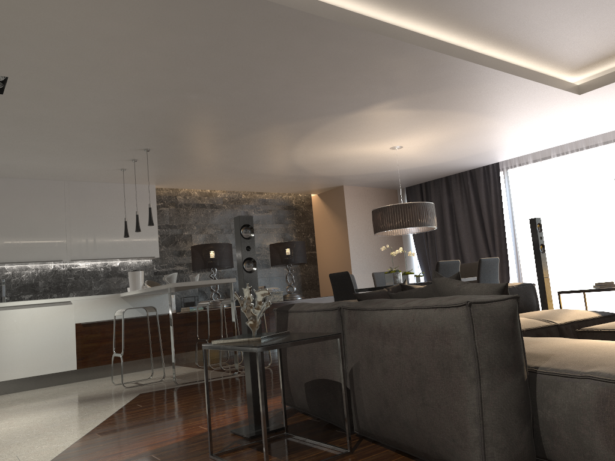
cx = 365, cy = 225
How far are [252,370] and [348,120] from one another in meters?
3.14

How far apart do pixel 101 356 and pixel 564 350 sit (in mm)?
5907

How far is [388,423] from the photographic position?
2.37 meters

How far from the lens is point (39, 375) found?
6011mm

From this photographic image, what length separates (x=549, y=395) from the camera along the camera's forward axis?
1981 millimetres

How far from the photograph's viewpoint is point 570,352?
2.17m

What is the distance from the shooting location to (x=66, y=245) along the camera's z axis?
21.9 feet

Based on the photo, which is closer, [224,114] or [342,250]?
[224,114]

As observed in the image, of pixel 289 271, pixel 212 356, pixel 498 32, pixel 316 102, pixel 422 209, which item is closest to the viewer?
pixel 498 32

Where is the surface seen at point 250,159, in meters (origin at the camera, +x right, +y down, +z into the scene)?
(-1.45, -0.82, 6.65)

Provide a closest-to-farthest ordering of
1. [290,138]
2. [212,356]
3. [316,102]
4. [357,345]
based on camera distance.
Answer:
[357,345], [316,102], [290,138], [212,356]

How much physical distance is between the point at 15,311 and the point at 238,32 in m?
4.55

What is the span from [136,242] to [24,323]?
1682mm

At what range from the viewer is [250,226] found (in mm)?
3218

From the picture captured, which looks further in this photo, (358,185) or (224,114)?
(358,185)

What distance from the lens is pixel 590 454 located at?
1.84 m

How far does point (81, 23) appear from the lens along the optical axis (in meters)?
3.17

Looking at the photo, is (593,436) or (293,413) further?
(293,413)

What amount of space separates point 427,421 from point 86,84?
140 inches

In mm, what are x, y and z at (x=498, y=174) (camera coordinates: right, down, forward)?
(2168, -819, 8599)

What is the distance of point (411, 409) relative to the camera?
2.19 metres

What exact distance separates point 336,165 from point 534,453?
576 cm

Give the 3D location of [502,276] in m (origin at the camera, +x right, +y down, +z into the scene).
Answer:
(2.21, 0.83, 8.55)
